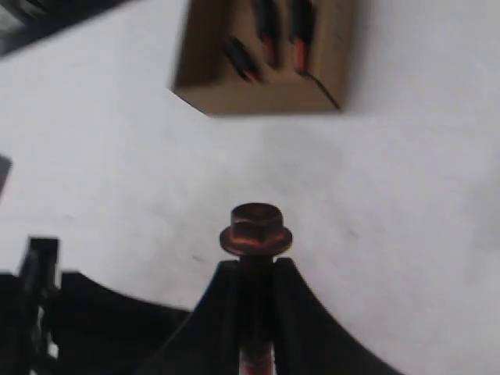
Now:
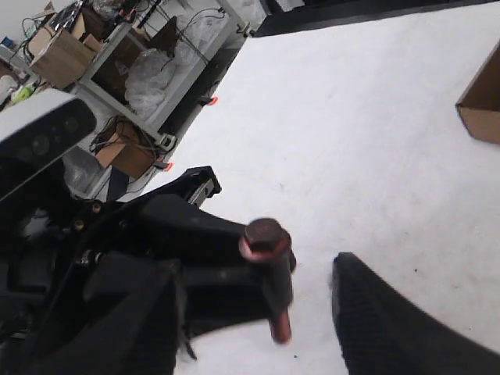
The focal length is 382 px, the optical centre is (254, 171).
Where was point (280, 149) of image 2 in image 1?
[95, 176]
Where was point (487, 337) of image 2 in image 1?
hidden
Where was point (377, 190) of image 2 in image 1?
[184, 189]
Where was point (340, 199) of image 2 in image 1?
[156, 209]
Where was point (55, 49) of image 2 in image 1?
out of view
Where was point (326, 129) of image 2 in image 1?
[133, 143]
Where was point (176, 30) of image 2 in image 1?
out of view
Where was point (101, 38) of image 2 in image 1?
out of view
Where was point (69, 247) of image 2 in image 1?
moved
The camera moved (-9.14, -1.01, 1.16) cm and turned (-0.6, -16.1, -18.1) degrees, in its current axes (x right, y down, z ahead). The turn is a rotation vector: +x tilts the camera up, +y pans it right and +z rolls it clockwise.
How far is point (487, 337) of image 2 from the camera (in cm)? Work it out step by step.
Same point in image 1: hidden, so can't triangulate
Depth ≈ 27.6 cm
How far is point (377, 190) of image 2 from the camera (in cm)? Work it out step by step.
Same point in image 1: (184, 189)
Lens distortion: small
With the camera's turn undone = (184, 189) rotated by (0.6, 16.1, 18.1) degrees = (289, 179)
Shift in x = 289 - 377 = -88 px
Pixels from centre = 289 - 254 = 35 px
Depth = (focal length * move right - pixels from centre * move ahead) / shift = (382 * (-9.14) - 35 * 1.16) / (-88) = (-3491.48 - 40.6) / (-88) = -3532.08 / (-88) = 40.1 cm
